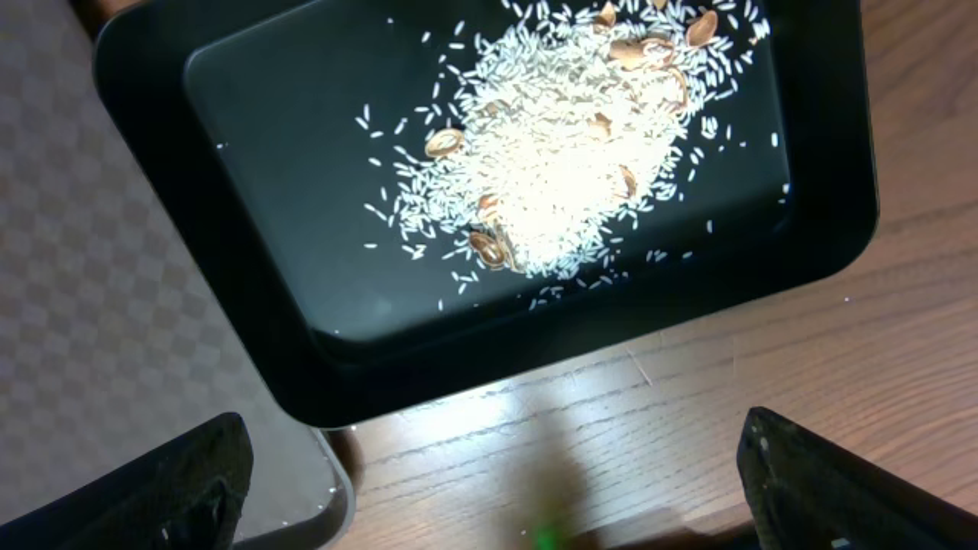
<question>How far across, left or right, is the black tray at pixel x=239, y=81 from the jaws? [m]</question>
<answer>0.110 meters to the left</answer>
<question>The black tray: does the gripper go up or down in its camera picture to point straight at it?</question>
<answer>up</answer>
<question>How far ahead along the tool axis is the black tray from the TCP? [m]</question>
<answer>~0.161 meters</answer>
